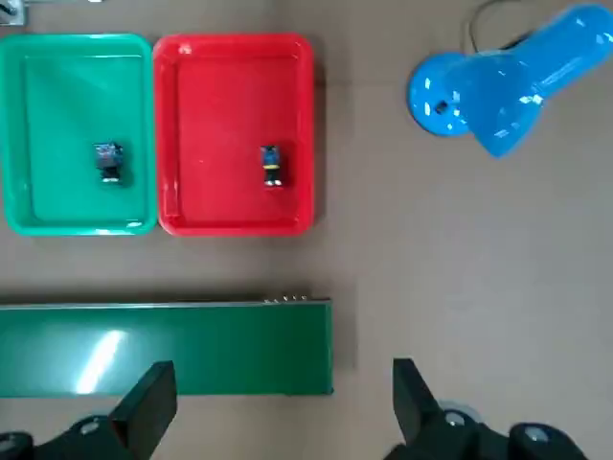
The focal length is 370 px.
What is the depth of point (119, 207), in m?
0.65
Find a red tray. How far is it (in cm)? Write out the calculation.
Location: (235, 93)
Opposite edges: (233, 35), (235, 235)
Size in pixels = √((235 - 233)² + (235 - 35)²) = 200 px
True size ≈ 32.8 cm
Depth = focal length × true size / size in pixels = 370 × 32.8 / 200 = 60.7 cm
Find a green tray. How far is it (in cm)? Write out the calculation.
Location: (78, 91)
Opposite edges: (76, 35), (79, 234)
Size in pixels = √((79 - 76)² + (234 - 35)²) = 199 px
True size ≈ 32.9 cm
Depth = focal length × true size / size in pixels = 370 × 32.9 / 199 = 61.2 cm
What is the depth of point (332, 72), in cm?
63.5
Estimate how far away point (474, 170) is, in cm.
64.4
